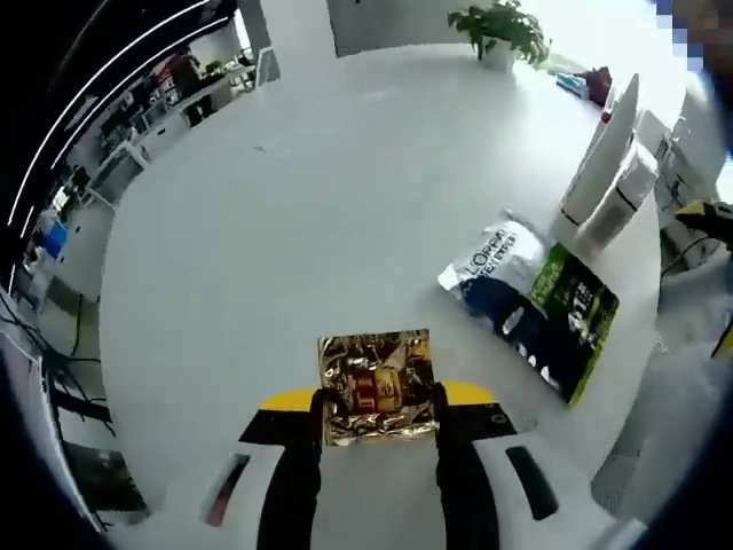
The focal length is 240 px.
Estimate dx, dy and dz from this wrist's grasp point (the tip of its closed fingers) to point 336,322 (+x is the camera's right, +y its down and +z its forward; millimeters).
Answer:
(-24, -15, 54)

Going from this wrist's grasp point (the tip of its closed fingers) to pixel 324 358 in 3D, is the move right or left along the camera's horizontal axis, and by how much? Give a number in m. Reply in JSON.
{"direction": "left", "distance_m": 0.023}

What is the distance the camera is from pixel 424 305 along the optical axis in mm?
176

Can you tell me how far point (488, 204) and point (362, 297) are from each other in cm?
15.5

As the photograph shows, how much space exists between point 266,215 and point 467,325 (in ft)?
0.747

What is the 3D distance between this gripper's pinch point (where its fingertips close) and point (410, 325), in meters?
0.057

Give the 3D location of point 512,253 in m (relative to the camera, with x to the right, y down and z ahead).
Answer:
(0.121, -0.018, 0.184)

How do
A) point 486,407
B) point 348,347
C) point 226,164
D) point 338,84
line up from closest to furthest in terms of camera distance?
point 486,407
point 348,347
point 226,164
point 338,84

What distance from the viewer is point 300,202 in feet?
0.810

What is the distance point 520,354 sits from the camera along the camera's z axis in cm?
14.7

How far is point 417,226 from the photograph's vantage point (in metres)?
0.212

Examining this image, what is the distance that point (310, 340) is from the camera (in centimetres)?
17.4

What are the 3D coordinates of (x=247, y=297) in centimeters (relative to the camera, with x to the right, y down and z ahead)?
(-11.2, 2.0, 19.9)

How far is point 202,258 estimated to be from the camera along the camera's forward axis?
232mm

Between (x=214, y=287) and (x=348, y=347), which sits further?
(x=214, y=287)

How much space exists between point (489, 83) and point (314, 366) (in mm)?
710

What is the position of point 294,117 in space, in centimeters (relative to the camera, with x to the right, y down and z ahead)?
(-14.8, -30.3, 37.8)

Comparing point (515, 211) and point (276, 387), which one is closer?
point (276, 387)

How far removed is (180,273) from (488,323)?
0.327m

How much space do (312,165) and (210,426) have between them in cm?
30.8

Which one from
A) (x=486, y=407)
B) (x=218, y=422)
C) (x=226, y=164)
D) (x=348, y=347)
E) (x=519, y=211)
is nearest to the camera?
(x=486, y=407)

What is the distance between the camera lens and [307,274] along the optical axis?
0.662 ft

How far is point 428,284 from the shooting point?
184mm

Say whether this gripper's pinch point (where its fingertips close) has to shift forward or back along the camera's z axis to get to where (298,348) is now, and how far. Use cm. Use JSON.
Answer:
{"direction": "forward", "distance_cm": 4.7}

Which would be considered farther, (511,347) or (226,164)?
(226,164)

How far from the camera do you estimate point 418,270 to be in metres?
0.191

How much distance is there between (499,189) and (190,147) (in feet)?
2.337
